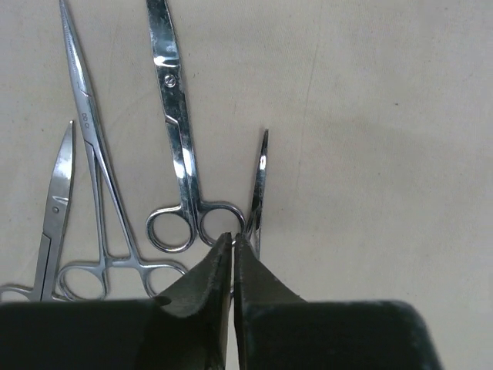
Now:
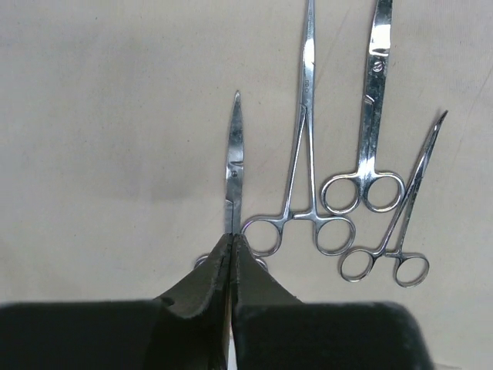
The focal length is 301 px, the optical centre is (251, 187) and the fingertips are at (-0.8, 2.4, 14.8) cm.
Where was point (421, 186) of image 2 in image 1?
[265, 216]
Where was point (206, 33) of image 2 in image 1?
out of view
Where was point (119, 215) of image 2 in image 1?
out of view
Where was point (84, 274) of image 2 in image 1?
out of view
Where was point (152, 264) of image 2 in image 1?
out of view
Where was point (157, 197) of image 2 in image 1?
out of view
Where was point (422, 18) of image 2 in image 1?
[210, 19]
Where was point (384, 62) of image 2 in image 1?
[176, 76]
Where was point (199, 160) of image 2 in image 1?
out of view
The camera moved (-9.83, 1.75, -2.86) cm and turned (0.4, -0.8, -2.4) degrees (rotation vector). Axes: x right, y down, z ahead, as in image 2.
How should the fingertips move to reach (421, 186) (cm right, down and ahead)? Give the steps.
Match in image 1: (265, 216)
Lens distortion: small
With the camera's turn undone = (265, 216) rotated by (-0.4, 0.8, 2.4) degrees = (268, 219)
Shift in x = 268 - 421 = -153 px
Pixels from centre = 268 - 251 = 17 px
Depth = (focal length * move right - pixels from centre * move ahead) / shift = (301 * (-9.83) - 17 * (-2.86)) / (-153) = (-2958.83 - (-48.62)) / (-153) = -2910.21 / (-153) = 19.0 cm
Right of the camera ≈ 10.9 cm
Down from the camera ≈ 0.0 cm
From the fingertips = (right, down, depth) - fingertips = (10.9, 0.0, 19.0) - (-0.8, 2.4, 14.8) = (11.7, -2.4, 4.2) cm
Between the fingers? no
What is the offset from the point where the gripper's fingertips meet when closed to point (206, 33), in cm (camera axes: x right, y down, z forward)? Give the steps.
Match in image 1: out of view, so can't triangulate
Estimated depth ≈ 15.3 cm
Right of the camera = (x - centre x) * depth / focal length = (206 - 251) * 15.3 / 301 = -2.3 cm
Down from the camera = (y - centre y) * depth / focal length = (33 - 187) * 15.3 / 301 = -7.8 cm
From the fingertips = (right, down, depth) - fingertips = (-2.3, -7.8, 15.3) - (-0.8, 2.4, 14.8) = (-1.5, -10.2, 0.5) cm
Between the fingers? no
